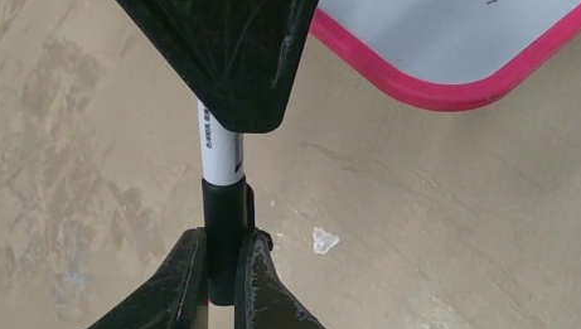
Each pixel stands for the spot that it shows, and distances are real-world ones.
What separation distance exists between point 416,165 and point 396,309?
8.3 cm

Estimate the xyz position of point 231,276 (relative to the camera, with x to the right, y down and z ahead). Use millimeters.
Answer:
(-14, 27, 130)

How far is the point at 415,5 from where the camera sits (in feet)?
0.534

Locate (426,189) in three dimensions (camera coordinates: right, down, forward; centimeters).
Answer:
(7.7, 1.4, 31.6)

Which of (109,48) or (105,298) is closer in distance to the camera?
(105,298)

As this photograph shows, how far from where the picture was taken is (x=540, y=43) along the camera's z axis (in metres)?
0.154

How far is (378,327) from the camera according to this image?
318mm

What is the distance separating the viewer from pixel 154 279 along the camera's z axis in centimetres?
10.5

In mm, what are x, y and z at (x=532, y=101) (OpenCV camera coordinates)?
(130, -34, 299)

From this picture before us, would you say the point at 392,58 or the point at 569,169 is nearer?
the point at 392,58

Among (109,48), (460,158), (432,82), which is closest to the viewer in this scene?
(432,82)

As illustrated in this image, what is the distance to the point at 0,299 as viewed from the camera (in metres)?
0.446

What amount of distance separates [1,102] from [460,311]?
0.416 meters

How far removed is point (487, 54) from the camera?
6.01 inches

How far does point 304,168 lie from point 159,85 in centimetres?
13.5

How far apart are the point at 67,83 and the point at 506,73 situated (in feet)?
1.260

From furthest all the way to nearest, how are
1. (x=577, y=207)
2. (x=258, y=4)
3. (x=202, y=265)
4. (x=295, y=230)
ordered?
1. (x=295, y=230)
2. (x=577, y=207)
3. (x=202, y=265)
4. (x=258, y=4)

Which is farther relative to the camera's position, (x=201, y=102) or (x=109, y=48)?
(x=109, y=48)

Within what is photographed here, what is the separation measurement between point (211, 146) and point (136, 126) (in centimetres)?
30.0

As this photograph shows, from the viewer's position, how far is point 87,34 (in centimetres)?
43.7

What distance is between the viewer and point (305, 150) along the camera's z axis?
34.8 cm

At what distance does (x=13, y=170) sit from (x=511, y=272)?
0.397m

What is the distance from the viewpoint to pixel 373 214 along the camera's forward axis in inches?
12.85
